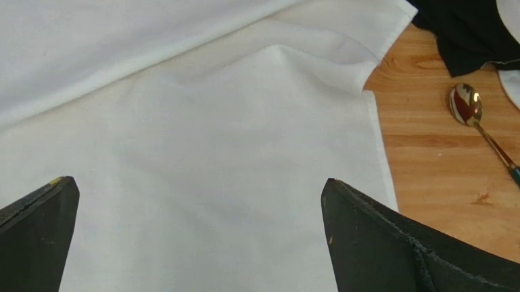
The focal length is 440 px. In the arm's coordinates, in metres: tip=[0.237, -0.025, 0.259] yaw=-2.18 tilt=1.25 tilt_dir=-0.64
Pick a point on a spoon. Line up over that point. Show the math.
Spoon: pixel (464, 99)
Spot straight below the gripper: (168, 260)
Offset right in the picture ≈ 0.308 m
Offset up in the picture ≈ 0.171 m
Picture right, in the arm's axes = (cos(yaw), sin(yaw)) = (cos(-2.18), sin(-2.18)) = (-0.572, -0.820)
Picture up, in the arm's axes = (-sin(yaw), cos(yaw)) = (0.820, -0.572)
Move = offset right × picture right + offset up × picture up = 0.308 × (-0.572, -0.820) + 0.171 × (0.820, -0.572) = (-0.036, -0.350) m
Target = tip + move = (0.237, -0.025) + (-0.036, -0.350) = (0.201, -0.375) m
Distance to move = √((-0.036)² + (-0.350)²) = 0.352 m
Lined up before moving (within 0.02 m)? 0.352 ≥ 0.02, so no
